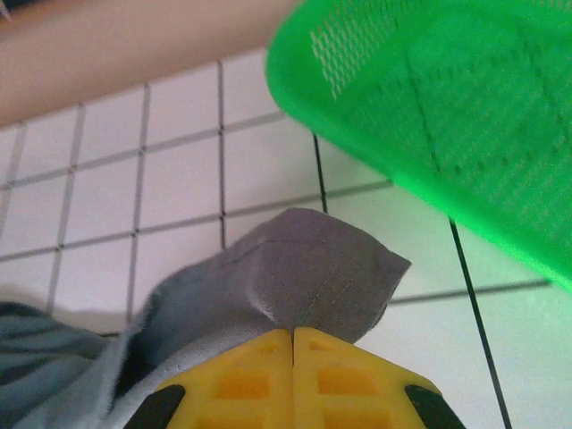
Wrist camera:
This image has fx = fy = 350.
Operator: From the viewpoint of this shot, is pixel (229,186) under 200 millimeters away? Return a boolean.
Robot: false
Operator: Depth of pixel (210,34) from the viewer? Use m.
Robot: Around 0.398 meters.
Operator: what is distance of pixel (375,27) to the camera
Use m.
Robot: I'd estimate 0.322 meters.
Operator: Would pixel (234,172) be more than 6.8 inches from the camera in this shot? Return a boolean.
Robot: true
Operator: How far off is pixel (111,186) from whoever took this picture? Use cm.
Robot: 39.8 centimeters or so.
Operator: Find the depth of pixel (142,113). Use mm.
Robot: Somewhere near 424 millimeters.
